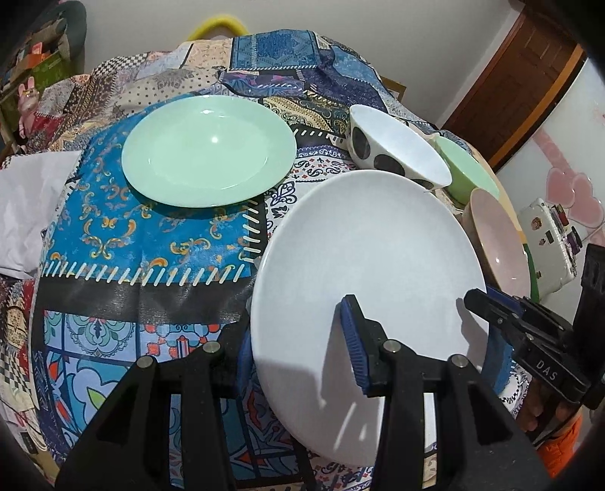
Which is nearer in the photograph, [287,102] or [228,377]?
[228,377]

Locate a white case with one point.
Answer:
[548, 241]

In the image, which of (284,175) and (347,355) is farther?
(284,175)

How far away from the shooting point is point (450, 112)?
67.49 inches

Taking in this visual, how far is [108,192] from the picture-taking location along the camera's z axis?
0.153m

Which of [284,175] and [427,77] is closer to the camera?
[284,175]

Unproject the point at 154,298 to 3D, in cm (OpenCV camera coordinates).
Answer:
(-10.4, 3.8, 13.5)

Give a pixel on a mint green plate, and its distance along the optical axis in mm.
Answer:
[208, 150], 212 mm

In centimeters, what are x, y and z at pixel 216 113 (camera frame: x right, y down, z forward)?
(-10.7, -16.2, 24.0)

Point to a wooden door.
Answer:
(510, 76)

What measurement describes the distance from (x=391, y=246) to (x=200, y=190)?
159 mm

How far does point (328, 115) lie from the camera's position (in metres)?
0.270

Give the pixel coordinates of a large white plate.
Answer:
(371, 257)

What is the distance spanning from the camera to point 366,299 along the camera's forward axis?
0.137 metres

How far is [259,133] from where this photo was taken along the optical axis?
242 millimetres

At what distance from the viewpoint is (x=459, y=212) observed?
27.0 cm

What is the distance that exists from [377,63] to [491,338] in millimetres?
1883

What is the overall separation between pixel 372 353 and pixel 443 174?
25.4 centimetres

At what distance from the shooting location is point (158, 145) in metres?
0.195

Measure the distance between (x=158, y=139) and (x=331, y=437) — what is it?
0.293 m

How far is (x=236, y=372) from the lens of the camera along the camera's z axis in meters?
0.069
